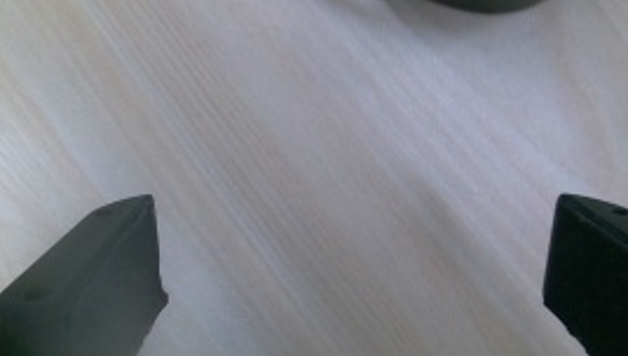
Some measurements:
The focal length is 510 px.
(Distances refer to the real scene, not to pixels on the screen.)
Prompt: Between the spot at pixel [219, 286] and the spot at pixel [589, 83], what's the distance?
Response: 13.3 centimeters

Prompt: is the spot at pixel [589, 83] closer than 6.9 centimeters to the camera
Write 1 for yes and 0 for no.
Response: 0

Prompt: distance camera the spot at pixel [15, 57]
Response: 17.1 centimeters

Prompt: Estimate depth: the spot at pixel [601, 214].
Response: 8.6 centimeters

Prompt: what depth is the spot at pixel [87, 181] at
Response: 17.1 centimeters

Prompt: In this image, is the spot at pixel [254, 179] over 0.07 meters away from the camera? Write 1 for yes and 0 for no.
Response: 1

